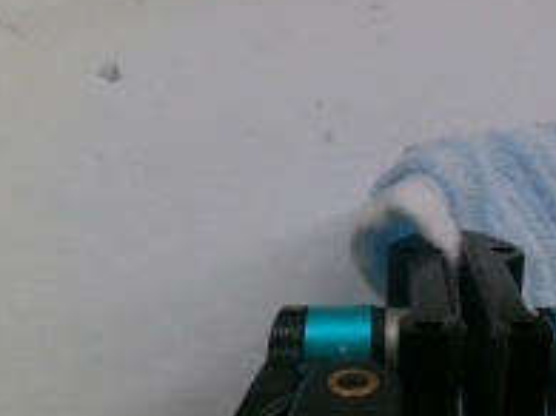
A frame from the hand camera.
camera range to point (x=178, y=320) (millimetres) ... 129
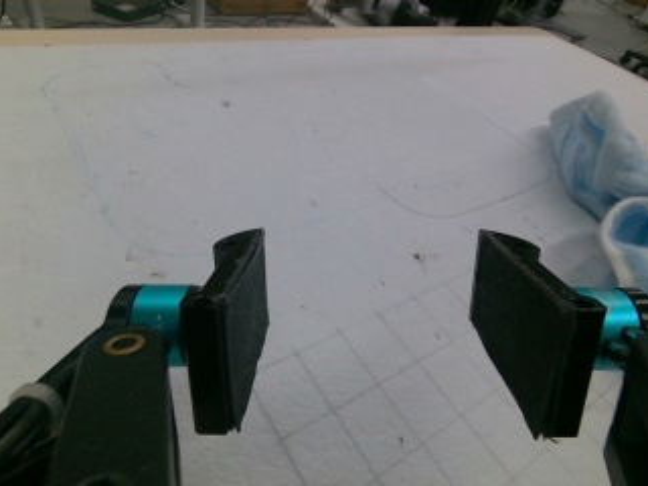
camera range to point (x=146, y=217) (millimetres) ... 190
